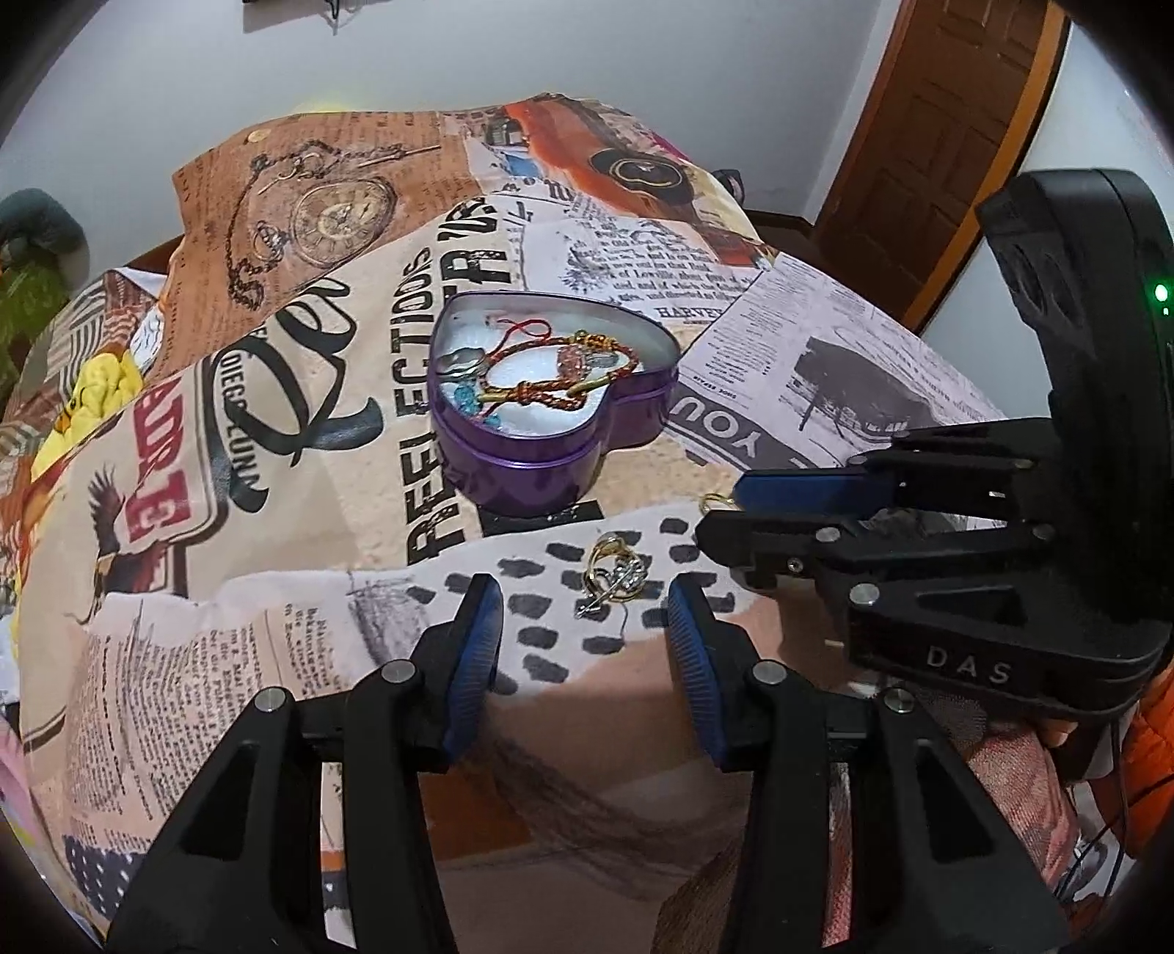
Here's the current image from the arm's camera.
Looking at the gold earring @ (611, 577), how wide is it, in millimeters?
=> 19 mm
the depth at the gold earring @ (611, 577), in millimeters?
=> 135 mm
